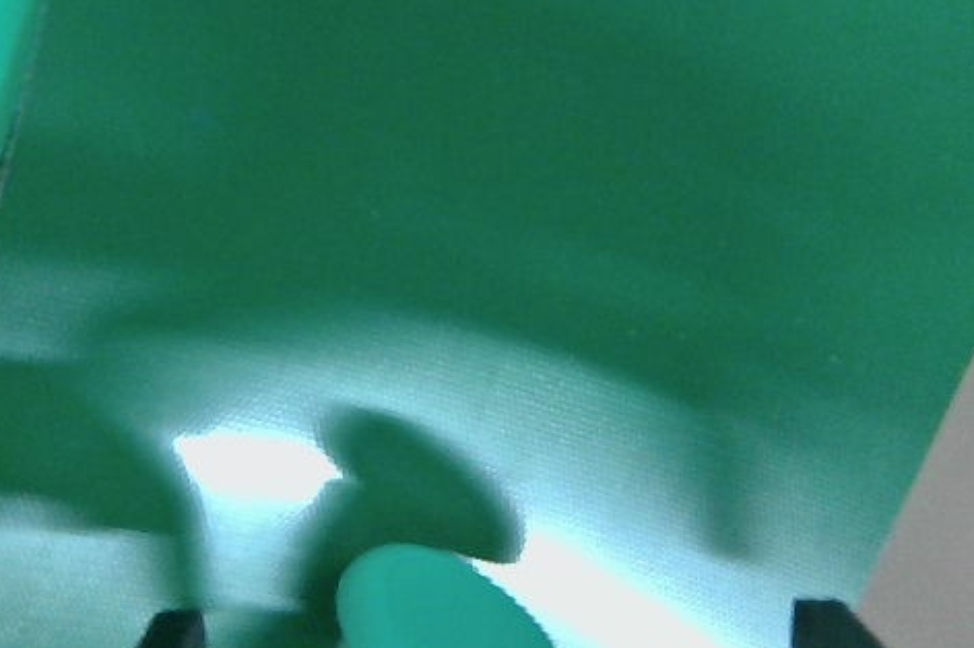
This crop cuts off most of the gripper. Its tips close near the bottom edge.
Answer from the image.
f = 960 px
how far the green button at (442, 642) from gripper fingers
26 mm
